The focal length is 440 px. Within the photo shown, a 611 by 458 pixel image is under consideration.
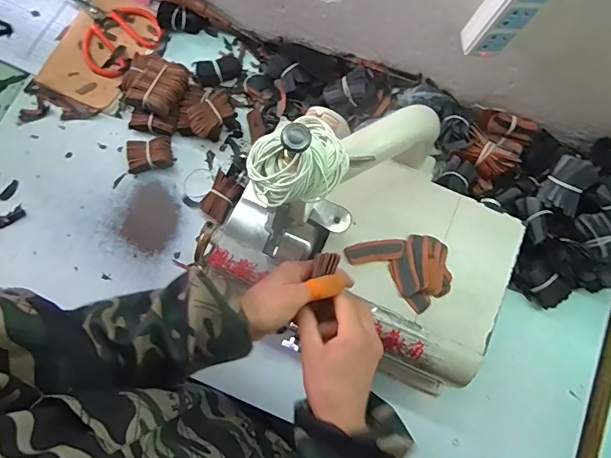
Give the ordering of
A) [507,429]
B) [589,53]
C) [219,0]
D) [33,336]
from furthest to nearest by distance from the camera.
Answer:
[219,0]
[507,429]
[589,53]
[33,336]

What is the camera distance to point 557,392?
637 millimetres

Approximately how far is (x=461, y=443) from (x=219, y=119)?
1.911 feet

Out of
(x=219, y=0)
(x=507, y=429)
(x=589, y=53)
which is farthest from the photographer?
(x=219, y=0)

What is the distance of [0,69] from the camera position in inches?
28.52

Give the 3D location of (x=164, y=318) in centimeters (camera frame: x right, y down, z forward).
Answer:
(-13.0, 8.2, 40.8)

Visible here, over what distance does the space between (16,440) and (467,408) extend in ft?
1.825

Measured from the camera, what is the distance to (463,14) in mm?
540

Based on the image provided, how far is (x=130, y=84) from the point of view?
68.2 centimetres

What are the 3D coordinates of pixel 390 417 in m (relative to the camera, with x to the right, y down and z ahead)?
(0.080, 0.177, 0.417)

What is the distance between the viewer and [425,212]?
0.552 meters

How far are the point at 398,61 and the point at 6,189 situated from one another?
62.2 centimetres

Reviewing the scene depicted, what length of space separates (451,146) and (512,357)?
32.5 centimetres

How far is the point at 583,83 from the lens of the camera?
57.2 cm

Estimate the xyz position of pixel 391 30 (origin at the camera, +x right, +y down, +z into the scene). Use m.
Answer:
(0.119, -0.277, 0.620)

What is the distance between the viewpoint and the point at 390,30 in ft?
2.031

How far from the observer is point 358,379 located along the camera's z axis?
1.296 feet

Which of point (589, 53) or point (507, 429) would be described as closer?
point (589, 53)

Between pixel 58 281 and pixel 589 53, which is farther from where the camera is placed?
pixel 58 281

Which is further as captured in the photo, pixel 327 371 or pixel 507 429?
pixel 507 429

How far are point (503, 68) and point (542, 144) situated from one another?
159mm

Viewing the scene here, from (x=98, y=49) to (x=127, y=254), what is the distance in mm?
345

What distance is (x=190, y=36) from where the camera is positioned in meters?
0.754
